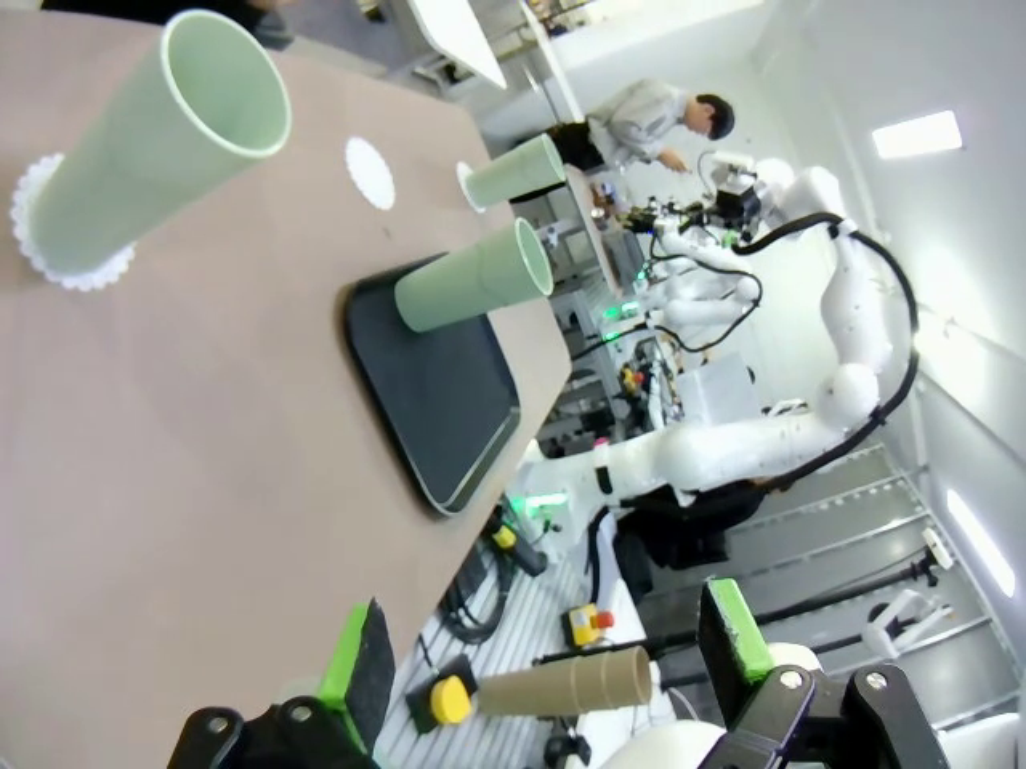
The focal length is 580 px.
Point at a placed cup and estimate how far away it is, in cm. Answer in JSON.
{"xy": [504, 271], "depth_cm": 56.7}
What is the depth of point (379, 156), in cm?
69.4
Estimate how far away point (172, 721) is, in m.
0.25
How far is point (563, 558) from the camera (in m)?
1.24
